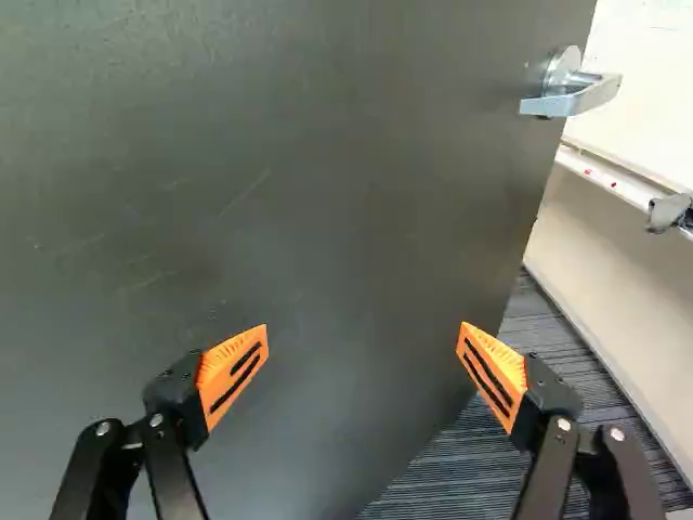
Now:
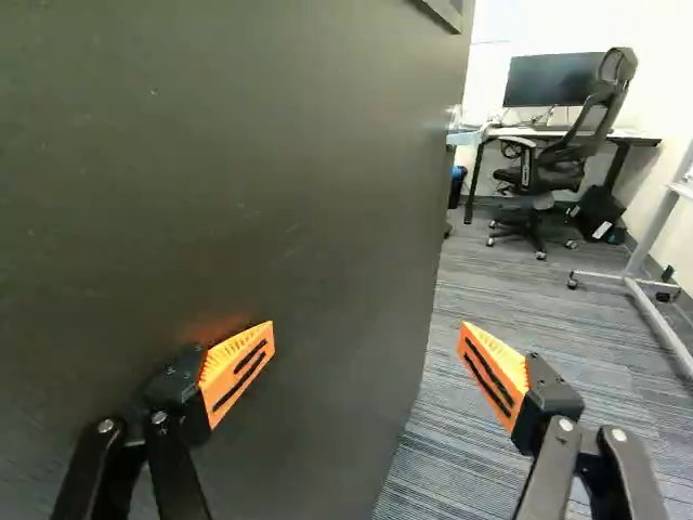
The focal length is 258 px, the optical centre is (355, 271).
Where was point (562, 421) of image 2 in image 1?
on the gripper
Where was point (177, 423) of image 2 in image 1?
on the gripper
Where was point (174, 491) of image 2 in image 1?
on the gripper
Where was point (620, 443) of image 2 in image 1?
on the gripper
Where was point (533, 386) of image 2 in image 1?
on the gripper
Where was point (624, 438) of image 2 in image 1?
on the gripper
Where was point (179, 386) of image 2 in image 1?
on the gripper
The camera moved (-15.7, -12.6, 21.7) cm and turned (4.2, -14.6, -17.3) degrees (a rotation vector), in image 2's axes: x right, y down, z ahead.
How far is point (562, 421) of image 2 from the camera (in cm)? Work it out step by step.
Same point in image 1: it moves with the camera, so can't triangulate
Depth ≈ 10.3 cm
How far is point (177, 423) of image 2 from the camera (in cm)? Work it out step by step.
Same point in image 1: it moves with the camera, so can't triangulate
Depth ≈ 10.5 cm
